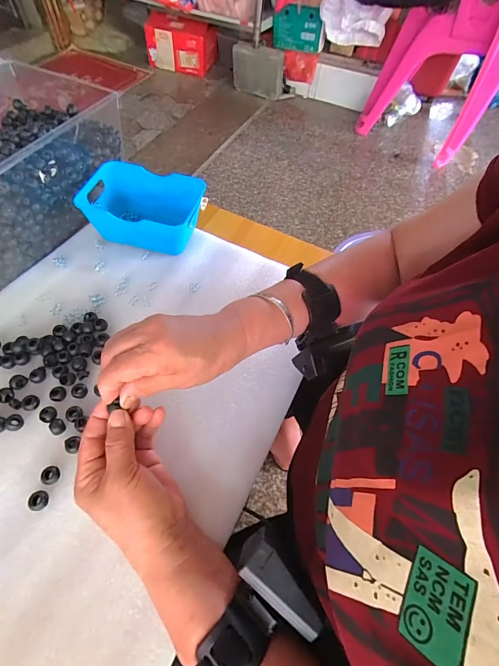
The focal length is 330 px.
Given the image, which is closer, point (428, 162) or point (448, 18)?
point (448, 18)

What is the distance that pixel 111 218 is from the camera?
408 mm

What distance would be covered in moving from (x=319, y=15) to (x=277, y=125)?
1.572 ft

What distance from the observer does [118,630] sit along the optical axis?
0.26 meters

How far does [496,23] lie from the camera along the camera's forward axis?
107.0 cm

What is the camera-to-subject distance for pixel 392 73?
1.37 meters

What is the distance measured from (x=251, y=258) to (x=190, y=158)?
1205 mm

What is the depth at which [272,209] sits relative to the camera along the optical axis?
1.29 meters

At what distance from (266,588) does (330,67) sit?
2.12m

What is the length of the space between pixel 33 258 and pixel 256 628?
0.46m

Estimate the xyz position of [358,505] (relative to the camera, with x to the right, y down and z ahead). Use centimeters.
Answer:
(5.7, 9.1, 18.2)

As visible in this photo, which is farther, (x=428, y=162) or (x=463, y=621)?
(x=428, y=162)

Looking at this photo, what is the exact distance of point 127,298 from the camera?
0.42 metres

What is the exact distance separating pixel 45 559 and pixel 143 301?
26.8cm

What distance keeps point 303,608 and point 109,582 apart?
15.5 centimetres

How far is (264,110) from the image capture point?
66.45 inches

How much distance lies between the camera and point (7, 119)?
1.568 feet

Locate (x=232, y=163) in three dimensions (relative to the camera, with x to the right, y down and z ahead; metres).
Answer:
(-0.079, -0.760, 1.440)

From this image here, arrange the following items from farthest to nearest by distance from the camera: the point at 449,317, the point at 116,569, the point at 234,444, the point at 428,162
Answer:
the point at 428,162 > the point at 234,444 > the point at 116,569 > the point at 449,317

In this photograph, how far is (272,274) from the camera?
1.509ft

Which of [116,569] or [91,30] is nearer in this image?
[116,569]

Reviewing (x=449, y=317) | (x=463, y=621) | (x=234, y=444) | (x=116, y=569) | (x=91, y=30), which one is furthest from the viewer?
(x=91, y=30)

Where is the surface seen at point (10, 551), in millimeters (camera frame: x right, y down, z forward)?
(-198, 179, 277)
